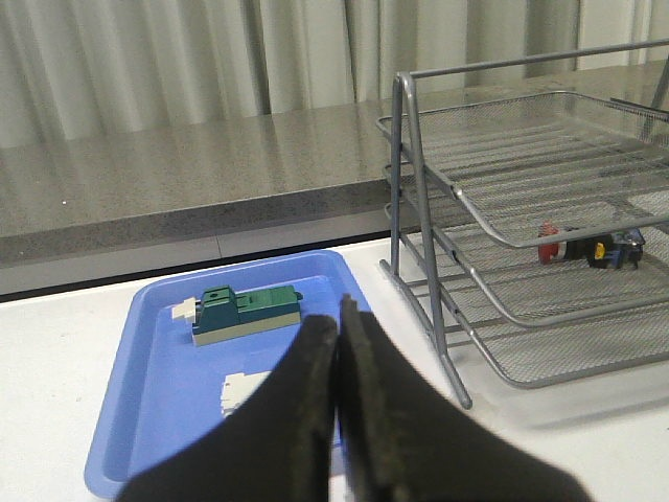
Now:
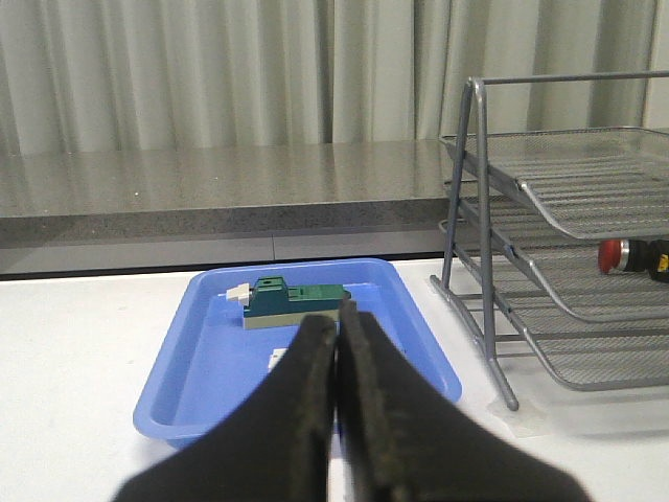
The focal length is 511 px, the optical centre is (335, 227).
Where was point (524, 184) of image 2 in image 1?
[459, 191]
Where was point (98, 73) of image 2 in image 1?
[6, 61]
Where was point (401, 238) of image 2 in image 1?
[349, 222]
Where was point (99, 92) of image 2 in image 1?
[11, 82]
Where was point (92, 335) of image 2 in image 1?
[35, 370]
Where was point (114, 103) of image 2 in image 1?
[29, 91]
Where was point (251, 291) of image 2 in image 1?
[198, 305]
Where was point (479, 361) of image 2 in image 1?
[432, 355]
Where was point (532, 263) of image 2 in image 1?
[473, 269]
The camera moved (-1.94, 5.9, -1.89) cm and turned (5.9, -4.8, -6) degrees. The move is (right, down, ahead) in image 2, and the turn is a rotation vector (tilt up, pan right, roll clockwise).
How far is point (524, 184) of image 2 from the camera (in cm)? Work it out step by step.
Match in image 1: (459, 191)
Lens distortion: small
Corrected for the turn = (459, 191) rotated by (-5.9, 4.8, 6) degrees = (506, 259)
Shift in y = 259 − 184 = 75 px
Pixels from centre = 259 − 227 = 32 px
Depth = (focal length × move down − pixels from centre × move ahead) / shift = (511 × 5.9 − 32 × (-1.89)) / 75 = (3014.9 − (-60.48)) / 75 = 3075.38 / 75 = 41.0 cm
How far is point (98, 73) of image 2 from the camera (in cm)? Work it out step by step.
Match in image 1: (6, 61)
Lens distortion: small
Corrected for the turn = (6, 61) rotated by (-5.9, 4.8, 6) degrees = (87, 95)
Shift in y = 95 − 73 = 22 px
Pixels from centre = 95 − 227 = -132 px
Depth = (focal length × move down − pixels from centre × move ahead) / shift = (511 × 5.9 − (-132) × (-1.89)) / 22 = (3014.9 − 249.48) / 22 = 2765.42 / 22 = 125.7 cm
